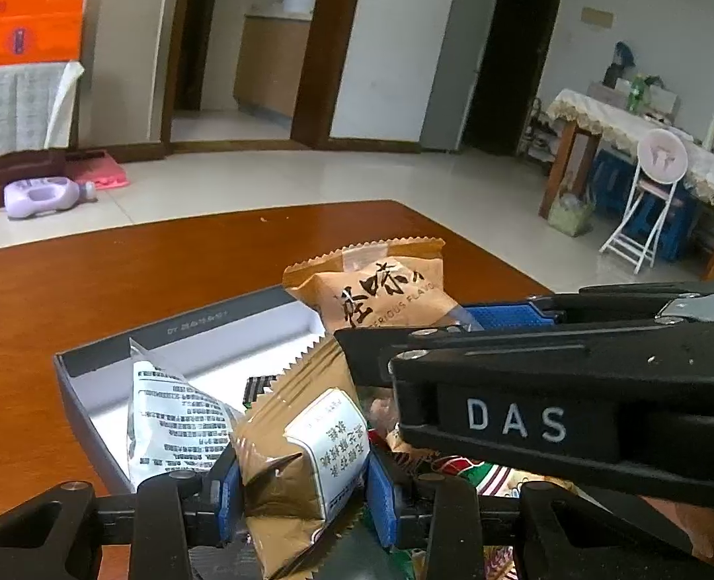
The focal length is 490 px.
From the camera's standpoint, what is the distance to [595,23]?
3509 millimetres

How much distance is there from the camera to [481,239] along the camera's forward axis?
2061mm

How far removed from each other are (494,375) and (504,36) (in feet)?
16.05

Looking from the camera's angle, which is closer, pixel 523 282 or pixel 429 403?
pixel 429 403

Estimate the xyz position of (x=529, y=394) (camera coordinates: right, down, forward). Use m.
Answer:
(0.032, 0.018, 0.084)

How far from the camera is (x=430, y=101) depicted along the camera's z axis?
10.577 feet

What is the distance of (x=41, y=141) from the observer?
1.35 meters

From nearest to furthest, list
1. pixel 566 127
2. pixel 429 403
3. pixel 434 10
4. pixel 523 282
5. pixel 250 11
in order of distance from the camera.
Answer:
pixel 429 403, pixel 523 282, pixel 566 127, pixel 434 10, pixel 250 11

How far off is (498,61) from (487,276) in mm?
4477

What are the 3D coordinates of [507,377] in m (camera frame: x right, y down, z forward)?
(0.028, 0.016, 0.087)

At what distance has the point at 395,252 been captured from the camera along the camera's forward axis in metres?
0.17

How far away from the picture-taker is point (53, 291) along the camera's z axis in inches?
11.46

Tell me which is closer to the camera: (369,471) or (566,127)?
(369,471)

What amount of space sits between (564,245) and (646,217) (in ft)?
2.88

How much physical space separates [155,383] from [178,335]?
0.08 m

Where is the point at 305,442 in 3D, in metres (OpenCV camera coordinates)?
(-0.011, 0.034, 0.105)

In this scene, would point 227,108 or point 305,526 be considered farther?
point 227,108

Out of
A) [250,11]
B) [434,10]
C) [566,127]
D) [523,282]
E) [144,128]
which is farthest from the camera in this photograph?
[250,11]

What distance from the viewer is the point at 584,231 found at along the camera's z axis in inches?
104.27

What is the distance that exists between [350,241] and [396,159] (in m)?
2.65

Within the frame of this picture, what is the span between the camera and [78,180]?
5.080ft

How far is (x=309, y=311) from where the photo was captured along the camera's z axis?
0.992ft

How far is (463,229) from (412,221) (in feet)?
5.22
